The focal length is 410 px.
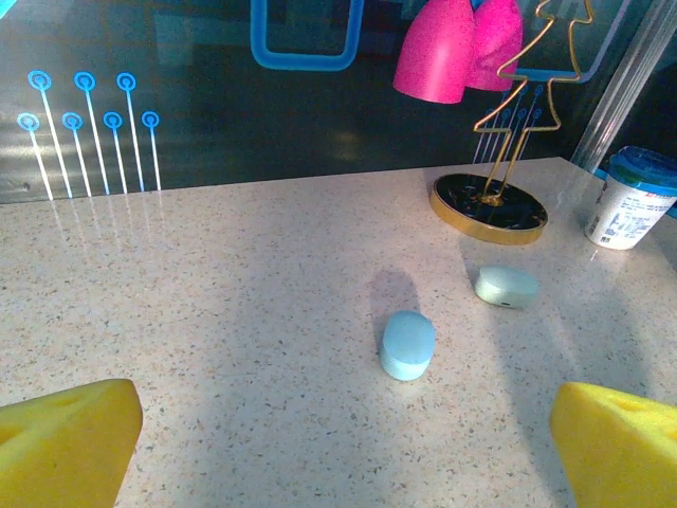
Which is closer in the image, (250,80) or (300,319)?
(300,319)

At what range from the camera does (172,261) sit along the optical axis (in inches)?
15.47

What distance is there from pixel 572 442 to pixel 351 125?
1.714ft

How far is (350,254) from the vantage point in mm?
445

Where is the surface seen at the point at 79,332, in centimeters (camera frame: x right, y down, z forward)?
(-19.9, 6.1, 31.3)

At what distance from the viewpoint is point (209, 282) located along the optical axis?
0.379 m

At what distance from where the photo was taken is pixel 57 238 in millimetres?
397

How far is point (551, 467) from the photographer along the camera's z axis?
28.1cm

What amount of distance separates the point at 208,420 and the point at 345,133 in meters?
0.411

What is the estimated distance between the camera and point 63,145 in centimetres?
42.4

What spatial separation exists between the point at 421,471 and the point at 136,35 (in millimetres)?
453

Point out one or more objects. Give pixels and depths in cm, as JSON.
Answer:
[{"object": "pale blue case", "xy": [407, 345], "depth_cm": 31.7}, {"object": "whitish-grey case", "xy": [506, 287], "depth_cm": 39.6}]

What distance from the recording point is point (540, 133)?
2.423 ft

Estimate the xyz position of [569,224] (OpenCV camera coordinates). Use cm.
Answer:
(32.4, -4.0, 57.4)

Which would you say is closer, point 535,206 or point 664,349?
point 664,349

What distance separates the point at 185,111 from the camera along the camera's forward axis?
458mm

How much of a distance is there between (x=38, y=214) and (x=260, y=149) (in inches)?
9.93

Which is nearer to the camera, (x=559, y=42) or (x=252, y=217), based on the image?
(x=252, y=217)
